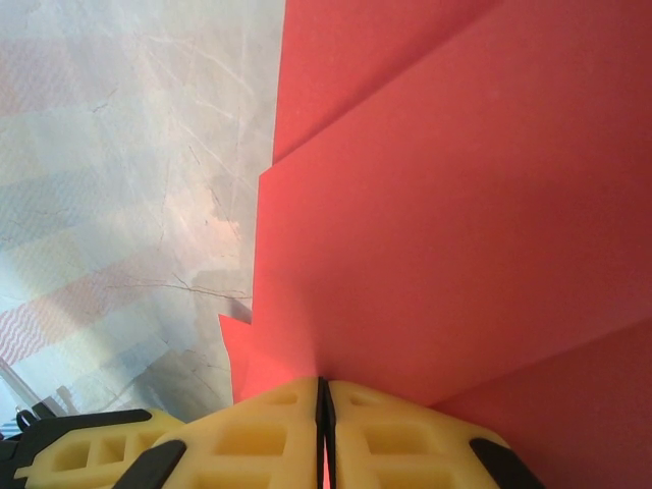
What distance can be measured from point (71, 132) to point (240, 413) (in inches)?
4.00

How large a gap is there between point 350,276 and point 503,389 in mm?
30

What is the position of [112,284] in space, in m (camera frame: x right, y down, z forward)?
(-0.080, 0.015, 0.153)

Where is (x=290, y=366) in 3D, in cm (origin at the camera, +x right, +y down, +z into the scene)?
(-0.7, 2.9, 9.5)

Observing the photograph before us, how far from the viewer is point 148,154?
9.9 centimetres

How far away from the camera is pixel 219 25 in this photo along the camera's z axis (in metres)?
0.068

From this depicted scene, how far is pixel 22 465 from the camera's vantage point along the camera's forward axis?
0.120m

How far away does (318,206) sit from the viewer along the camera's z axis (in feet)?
0.230

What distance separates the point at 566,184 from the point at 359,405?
0.168ft

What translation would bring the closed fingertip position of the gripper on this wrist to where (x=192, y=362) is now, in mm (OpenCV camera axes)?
(-46, 5, 44)

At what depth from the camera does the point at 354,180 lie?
64 mm

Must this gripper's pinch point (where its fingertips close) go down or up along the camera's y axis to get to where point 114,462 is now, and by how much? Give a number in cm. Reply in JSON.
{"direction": "down", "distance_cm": 3.6}

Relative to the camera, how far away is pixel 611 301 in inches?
1.90

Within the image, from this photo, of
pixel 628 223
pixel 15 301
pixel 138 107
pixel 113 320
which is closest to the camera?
pixel 628 223

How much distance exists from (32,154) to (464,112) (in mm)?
161

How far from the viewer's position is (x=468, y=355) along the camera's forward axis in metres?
0.063

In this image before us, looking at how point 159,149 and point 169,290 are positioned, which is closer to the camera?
point 159,149

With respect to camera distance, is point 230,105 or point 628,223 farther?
point 230,105

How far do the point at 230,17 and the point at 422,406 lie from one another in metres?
0.076

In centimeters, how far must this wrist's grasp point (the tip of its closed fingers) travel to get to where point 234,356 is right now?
3.1

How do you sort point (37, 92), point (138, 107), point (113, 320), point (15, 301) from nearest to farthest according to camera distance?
point (138, 107) < point (37, 92) < point (113, 320) < point (15, 301)

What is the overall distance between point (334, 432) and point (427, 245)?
3.4 centimetres

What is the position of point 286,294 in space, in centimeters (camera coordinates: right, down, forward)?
(-0.7, 1.0, 8.5)

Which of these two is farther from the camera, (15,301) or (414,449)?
(15,301)

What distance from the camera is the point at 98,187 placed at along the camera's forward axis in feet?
0.410

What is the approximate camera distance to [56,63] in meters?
0.109

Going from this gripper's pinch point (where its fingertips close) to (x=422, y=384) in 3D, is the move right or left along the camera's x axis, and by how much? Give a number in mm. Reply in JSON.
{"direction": "right", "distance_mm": 16}
